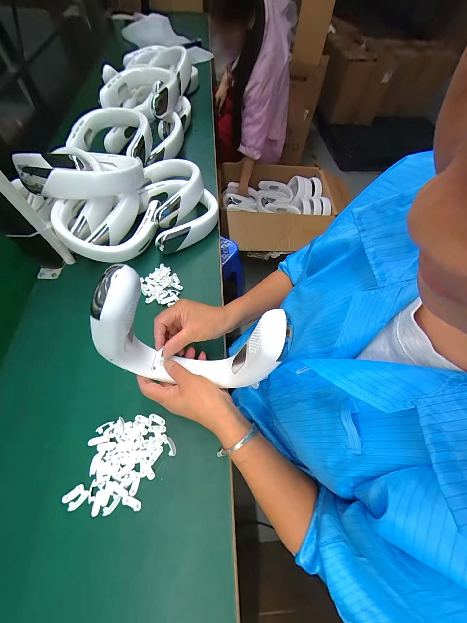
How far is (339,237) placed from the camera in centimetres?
26.1

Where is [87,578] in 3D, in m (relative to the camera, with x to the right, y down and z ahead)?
(-0.185, 0.337, 0.291)

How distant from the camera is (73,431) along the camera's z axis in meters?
0.361

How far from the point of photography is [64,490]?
328 millimetres

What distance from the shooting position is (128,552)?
11.91 inches

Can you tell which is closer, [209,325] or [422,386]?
[422,386]

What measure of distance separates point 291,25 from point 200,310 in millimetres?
2744

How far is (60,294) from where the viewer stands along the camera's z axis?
0.471 m

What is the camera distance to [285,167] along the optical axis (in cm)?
141.8

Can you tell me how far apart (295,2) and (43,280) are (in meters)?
2.729

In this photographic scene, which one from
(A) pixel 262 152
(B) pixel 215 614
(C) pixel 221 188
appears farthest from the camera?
(C) pixel 221 188

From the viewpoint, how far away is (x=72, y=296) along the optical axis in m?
0.466

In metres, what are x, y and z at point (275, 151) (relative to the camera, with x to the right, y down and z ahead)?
(0.263, -0.997, 1.434)

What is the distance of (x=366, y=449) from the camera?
191mm

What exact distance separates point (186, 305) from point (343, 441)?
0.256 metres

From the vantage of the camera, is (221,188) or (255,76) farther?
(221,188)

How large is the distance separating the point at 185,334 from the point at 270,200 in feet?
4.431

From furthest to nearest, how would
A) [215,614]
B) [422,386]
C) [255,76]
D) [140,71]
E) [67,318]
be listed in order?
[255,76]
[140,71]
[67,318]
[215,614]
[422,386]

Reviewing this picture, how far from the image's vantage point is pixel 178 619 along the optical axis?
283 millimetres

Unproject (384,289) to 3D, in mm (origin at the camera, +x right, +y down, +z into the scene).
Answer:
(133, -19, 202)

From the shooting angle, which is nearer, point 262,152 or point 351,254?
point 351,254

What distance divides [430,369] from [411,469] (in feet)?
0.226

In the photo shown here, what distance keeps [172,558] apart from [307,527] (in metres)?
0.186
